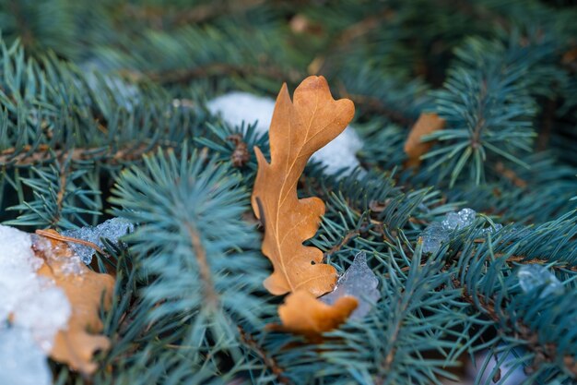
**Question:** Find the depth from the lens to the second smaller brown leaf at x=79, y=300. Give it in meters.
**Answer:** I'd estimate 0.309 meters.

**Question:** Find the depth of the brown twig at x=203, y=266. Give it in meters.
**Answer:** I'd estimate 0.289 meters.

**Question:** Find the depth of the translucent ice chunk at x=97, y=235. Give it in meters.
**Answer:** I'd estimate 0.349 meters.

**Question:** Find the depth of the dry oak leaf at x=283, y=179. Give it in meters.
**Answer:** I'd estimate 0.341 meters.

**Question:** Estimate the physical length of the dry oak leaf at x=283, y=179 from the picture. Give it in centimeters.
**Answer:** 9.2 centimeters end to end.

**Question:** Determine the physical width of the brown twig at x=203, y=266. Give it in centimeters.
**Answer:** I'd say 0.4 centimeters.

